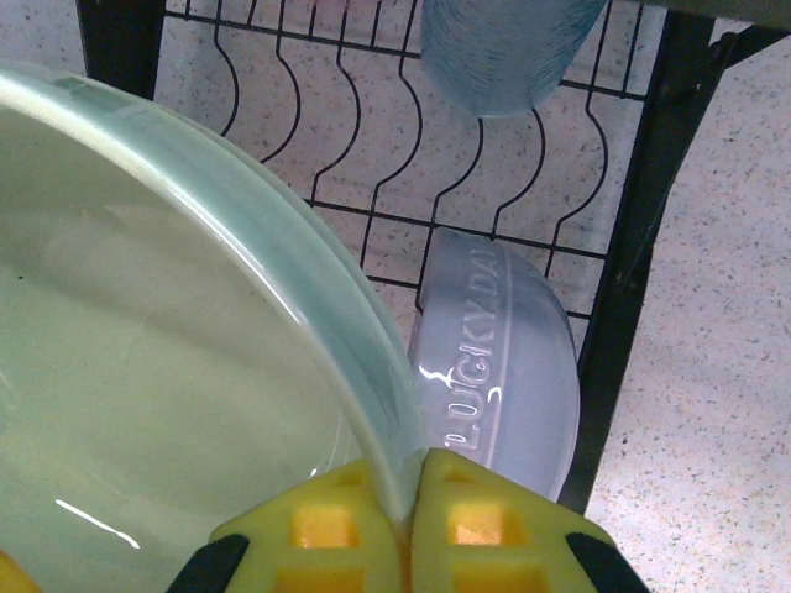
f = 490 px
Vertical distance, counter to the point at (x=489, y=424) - 15.4 centimetres
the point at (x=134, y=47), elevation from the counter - 2.9 centimetres
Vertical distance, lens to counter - 29.5 centimetres
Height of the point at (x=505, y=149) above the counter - 0.0 centimetres
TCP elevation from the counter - 20.8 centimetres
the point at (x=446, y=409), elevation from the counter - 15.5 centimetres
